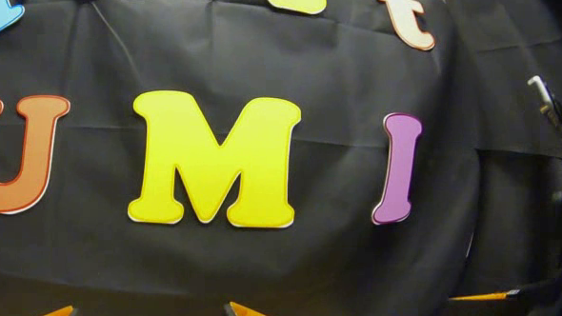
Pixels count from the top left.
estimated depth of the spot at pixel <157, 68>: 0.555 m.
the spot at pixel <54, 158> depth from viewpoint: 0.453 m.
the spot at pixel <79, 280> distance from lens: 0.445 m.
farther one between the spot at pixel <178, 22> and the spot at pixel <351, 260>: The spot at pixel <351, 260>.
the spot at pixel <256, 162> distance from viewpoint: 0.611 m.
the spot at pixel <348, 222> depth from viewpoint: 0.684 m.
